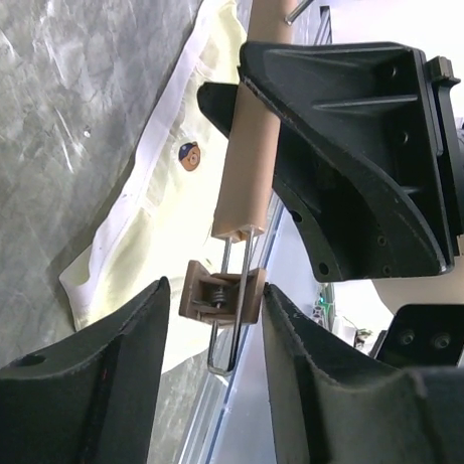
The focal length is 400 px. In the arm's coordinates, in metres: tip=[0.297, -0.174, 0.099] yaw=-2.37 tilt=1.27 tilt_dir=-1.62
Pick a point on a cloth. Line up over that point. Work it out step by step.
Cloth: at (155, 230)
Going straight down, the gripper lands at: (215, 290)
Error right in the picture ≈ 0.083 m, after correcting for the viewing angle (in raw pixels, the point is left of the landing spot)
Error up in the picture ≈ 0.008 m
Picture right, in the arm's axes = (cos(yaw), sin(yaw)) = (cos(-2.37), sin(-2.37)) = (-0.717, -0.697)
Picture up, in the arm's axes = (-sin(yaw), cos(yaw)) = (0.697, -0.717)
Move = error right × picture right + error up × picture up = 0.083 × (-0.717, -0.697) + 0.008 × (0.697, -0.717) = (-0.054, -0.064) m
Goal = tip + move = (0.297, -0.174) + (-0.054, -0.064) = (0.243, -0.238) m
Length of the move = √((-0.054)² + (-0.064)²) = 0.084 m
Lined up before the move (within 0.02 m)? 0.084 ≥ 0.02, so no
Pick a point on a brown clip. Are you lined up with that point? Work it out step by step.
Brown clip: at (208, 297)
Going straight down, the gripper lands at: (215, 290)
Error right in the picture ≈ -0.005 m
Error up in the picture ≈ -0.001 m
Picture right, in the arm's axes = (cos(yaw), sin(yaw)) = (cos(-2.37), sin(-2.37)) = (-0.717, -0.697)
Picture up, in the arm's axes = (-sin(yaw), cos(yaw)) = (0.697, -0.717)
Move = error right × picture right + error up × picture up = -0.005 × (-0.717, -0.697) + (-0.001) × (0.697, -0.717) = (0.003, 0.004) m
Goal = tip + move = (0.297, -0.174) + (0.003, 0.004) = (0.300, -0.170) m
Length of the move = √(0.003² + 0.004²) = 0.005 m
Lined up (within 0.02 m)? 0.005 < 0.02, so yes
